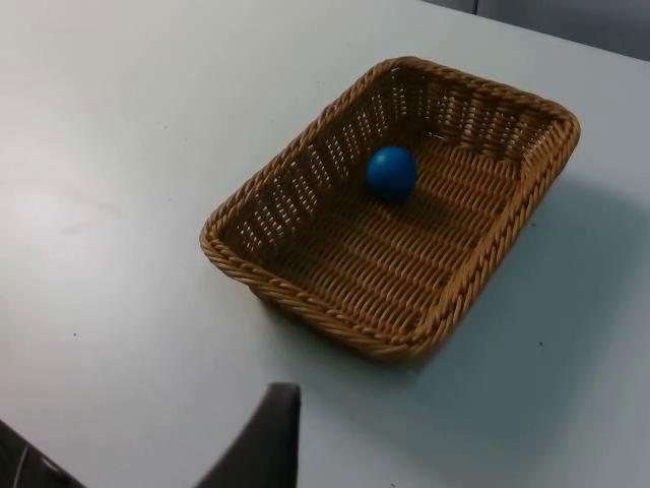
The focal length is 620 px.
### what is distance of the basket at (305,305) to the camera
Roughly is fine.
Around 412 mm

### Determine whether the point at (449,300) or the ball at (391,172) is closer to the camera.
The point at (449,300)

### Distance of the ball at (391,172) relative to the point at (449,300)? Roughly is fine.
Around 145 mm

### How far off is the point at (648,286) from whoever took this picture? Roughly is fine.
Around 485 mm

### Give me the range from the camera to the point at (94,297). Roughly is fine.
Around 498 mm

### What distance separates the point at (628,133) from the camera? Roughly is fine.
Around 608 mm

